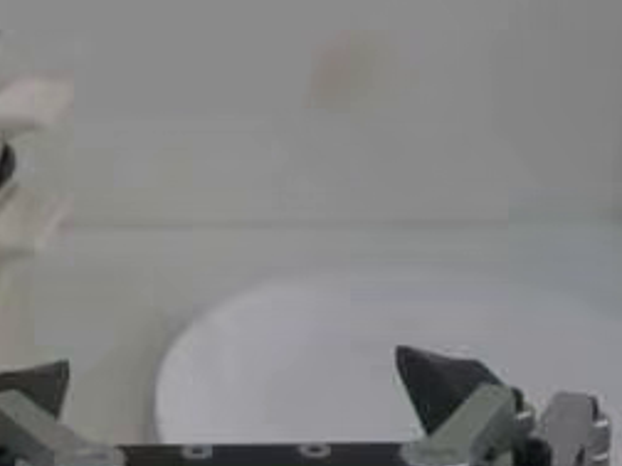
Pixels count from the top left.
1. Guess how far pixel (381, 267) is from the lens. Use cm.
67.6 cm, roughly.
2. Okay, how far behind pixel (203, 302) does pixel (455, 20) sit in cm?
My estimate is 10.4 cm.
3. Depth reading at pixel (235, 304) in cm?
About 55.4 cm.
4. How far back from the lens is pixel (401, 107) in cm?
It's 73.3 cm away.
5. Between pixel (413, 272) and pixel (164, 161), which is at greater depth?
Pixel (164, 161).
